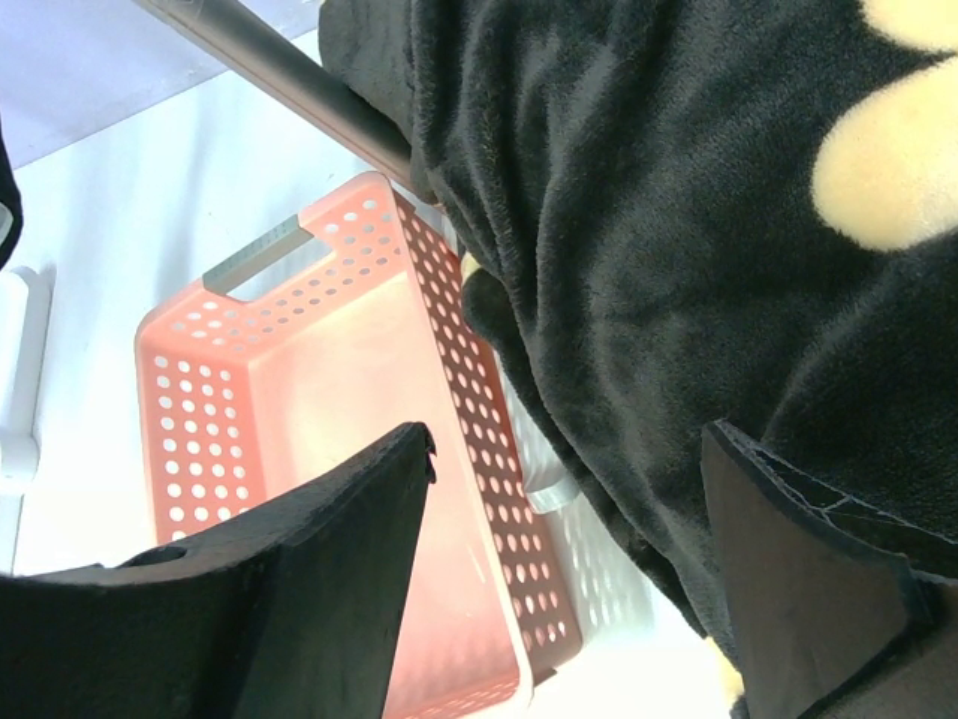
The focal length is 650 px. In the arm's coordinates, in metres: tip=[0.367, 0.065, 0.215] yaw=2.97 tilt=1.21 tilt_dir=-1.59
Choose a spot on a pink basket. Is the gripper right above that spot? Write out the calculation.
Pink basket: at (283, 375)
Spot straight below the gripper: (648, 471)
Gap right in the image: about -0.304 m
Gap up in the image: about 0.098 m
Image right, in the arm's axes = (cos(yaw), sin(yaw)) = (cos(2.97), sin(2.97)) = (-0.985, 0.171)
Image up, in the arm's axes = (-sin(yaw), cos(yaw)) = (-0.171, -0.985)
Move = gap right * image right + gap up * image up = -0.304 * (-0.985, 0.171) + 0.098 * (-0.171, -0.985) = (0.283, -0.149) m
Target = tip + move = (0.367, 0.065) + (0.283, -0.149) = (0.650, -0.084) m
Distance to move = sqrt(0.283^2 + (-0.149)^2) = 0.320 m
Lined up (within 0.02 m)? 0.320 >= 0.02, so no
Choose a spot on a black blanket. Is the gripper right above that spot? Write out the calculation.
Black blanket: at (830, 213)
Spot straight below the gripper: (648, 471)
Gap right in the image: about 0.063 m
Gap up in the image: about 0.047 m
Image right, in the arm's axes = (cos(yaw), sin(yaw)) = (cos(2.97), sin(2.97)) = (-0.985, 0.171)
Image up, in the arm's axes = (-sin(yaw), cos(yaw)) = (-0.171, -0.985)
Move = gap right * image right + gap up * image up = 0.063 * (-0.985, 0.171) + 0.047 * (-0.171, -0.985) = (-0.070, -0.036) m
Target = tip + move = (0.367, 0.065) + (-0.070, -0.036) = (0.297, 0.029) m
Distance to move = sqrt((-0.070)^2 + (-0.036)^2) = 0.079 m
Lined up (within 0.02 m)? 0.079 >= 0.02, so no
